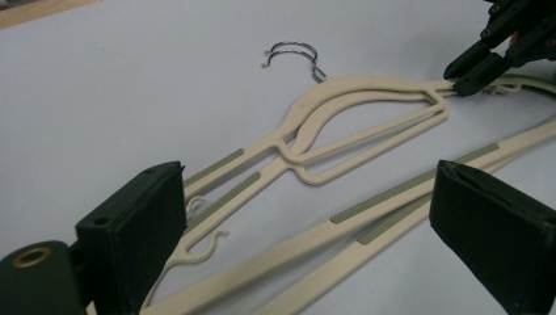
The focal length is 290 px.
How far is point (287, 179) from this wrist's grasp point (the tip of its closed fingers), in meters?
0.083

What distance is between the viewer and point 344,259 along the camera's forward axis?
0.162m

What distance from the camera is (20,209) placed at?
0.560 feet

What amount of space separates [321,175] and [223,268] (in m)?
0.088

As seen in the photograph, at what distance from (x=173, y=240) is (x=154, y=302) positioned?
84 millimetres

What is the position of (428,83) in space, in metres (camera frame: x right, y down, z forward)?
(0.137, -0.068, 0.259)

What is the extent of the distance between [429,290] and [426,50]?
0.850ft

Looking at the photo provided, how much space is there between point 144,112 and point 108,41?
11.9cm

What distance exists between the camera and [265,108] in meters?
0.240

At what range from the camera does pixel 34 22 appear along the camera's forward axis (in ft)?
0.978

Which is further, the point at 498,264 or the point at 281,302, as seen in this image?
the point at 281,302

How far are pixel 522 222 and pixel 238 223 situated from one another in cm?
13.9

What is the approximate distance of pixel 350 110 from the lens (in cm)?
24.4

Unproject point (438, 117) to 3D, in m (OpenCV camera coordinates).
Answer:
(0.136, -0.034, 0.241)

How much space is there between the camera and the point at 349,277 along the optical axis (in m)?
0.158

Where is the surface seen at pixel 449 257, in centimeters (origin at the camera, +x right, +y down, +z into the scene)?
(10.2, 6.0, 16.8)

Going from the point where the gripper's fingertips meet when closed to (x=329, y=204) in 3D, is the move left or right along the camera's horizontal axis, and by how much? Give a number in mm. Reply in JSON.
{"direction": "right", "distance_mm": 24}

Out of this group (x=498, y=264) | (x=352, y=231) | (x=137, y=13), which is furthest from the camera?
(x=137, y=13)

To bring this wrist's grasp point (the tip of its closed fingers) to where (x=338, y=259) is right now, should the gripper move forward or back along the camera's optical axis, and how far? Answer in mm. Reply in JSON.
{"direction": "forward", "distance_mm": 48}

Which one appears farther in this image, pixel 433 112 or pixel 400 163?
pixel 433 112

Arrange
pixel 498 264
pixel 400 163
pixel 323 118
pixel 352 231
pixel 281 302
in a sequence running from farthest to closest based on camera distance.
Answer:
1. pixel 323 118
2. pixel 400 163
3. pixel 352 231
4. pixel 281 302
5. pixel 498 264

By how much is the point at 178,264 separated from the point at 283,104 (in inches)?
5.86

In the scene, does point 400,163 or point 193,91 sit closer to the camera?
point 400,163

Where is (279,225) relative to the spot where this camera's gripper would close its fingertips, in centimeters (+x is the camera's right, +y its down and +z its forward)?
(-0.9, 3.4, 6.2)

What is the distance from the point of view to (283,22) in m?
0.330

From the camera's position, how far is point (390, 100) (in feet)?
0.839

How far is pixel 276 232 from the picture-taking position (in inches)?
6.77
